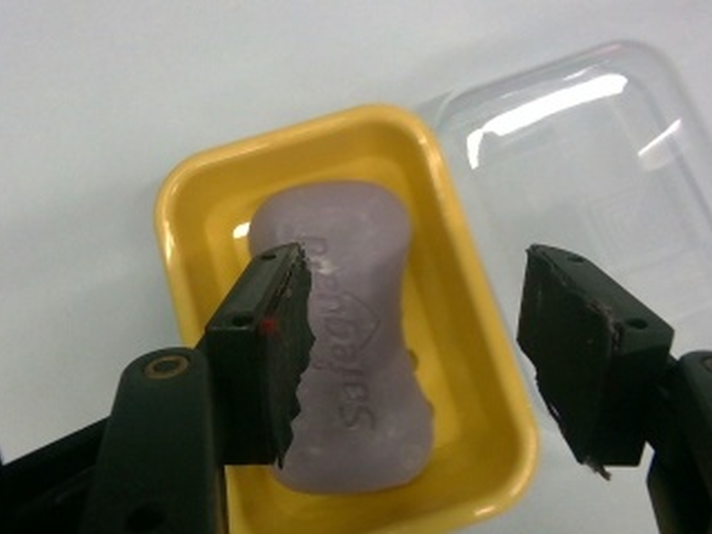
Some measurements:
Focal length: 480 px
| depth at the spot at (477, 437) | 6.0 inches |
| distance camera to the pale purple soap bar seen at (354, 334) | 5.3 inches |
| the spot at (541, 172) camera range | 7.2 inches |
| the yellow dish seen at (174, 212) depth | 5.9 inches |
| distant one of the spot at (161, 74), the spot at (259, 161) | the spot at (161, 74) |
| the spot at (188, 45) camera distance | 7.9 inches |
